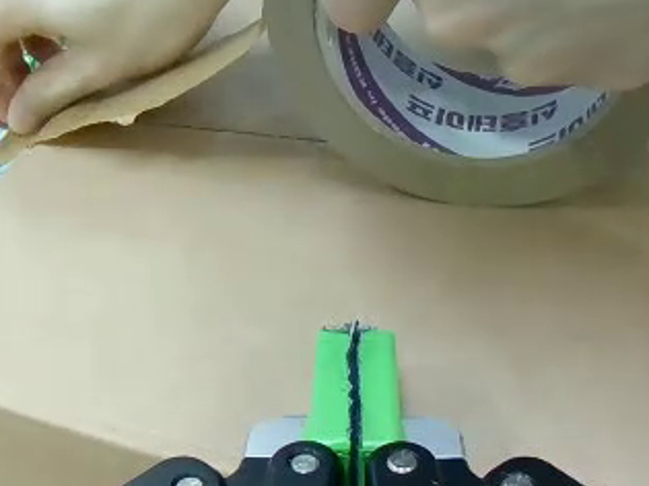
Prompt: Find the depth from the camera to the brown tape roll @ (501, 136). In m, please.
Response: I'd estimate 0.213m.

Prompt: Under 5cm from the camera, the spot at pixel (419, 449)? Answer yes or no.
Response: no

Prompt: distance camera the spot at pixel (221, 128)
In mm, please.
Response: Around 258mm.

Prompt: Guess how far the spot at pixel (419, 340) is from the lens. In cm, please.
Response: About 18.0cm from the camera.

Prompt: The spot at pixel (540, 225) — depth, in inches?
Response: 8.0in or so.

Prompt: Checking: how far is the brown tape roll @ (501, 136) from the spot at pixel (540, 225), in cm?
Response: The distance is about 2.9cm.

